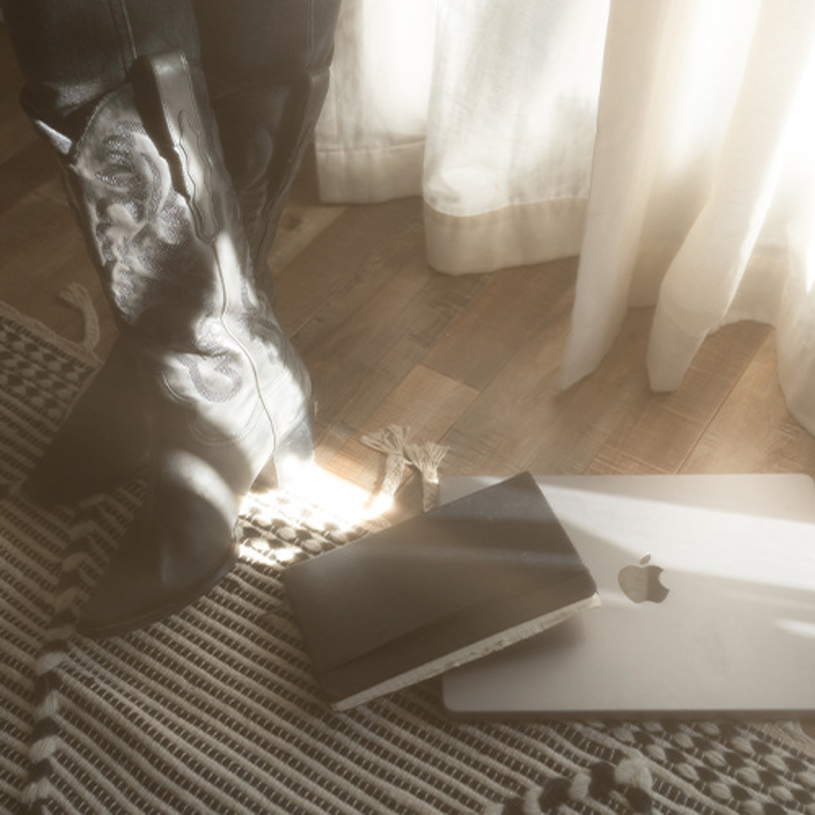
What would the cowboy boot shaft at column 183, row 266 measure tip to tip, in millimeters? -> About 270 millimeters.
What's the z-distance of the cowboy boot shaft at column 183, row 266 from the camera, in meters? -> About 0.964 meters.
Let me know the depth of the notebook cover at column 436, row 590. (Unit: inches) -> About 39.5 inches.
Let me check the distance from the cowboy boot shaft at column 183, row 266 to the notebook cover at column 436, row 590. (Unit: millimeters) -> About 276 millimeters.
